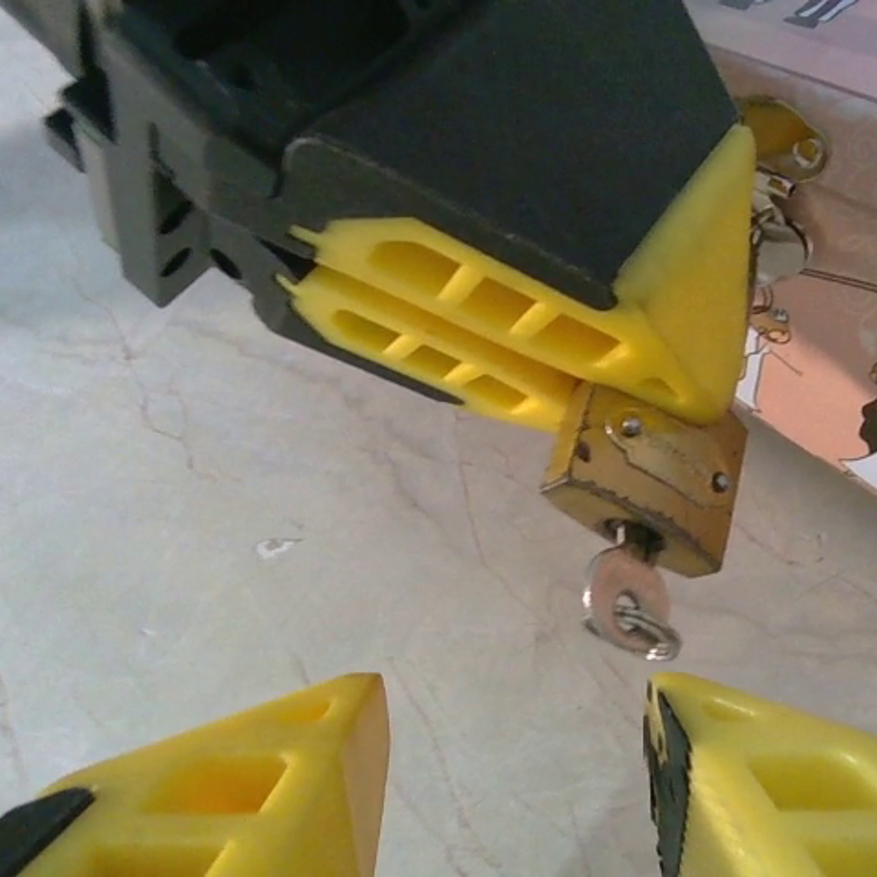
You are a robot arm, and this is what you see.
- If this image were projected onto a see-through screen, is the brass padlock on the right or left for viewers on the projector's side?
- right
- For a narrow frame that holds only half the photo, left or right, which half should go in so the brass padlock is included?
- right
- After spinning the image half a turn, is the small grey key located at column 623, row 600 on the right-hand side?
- no
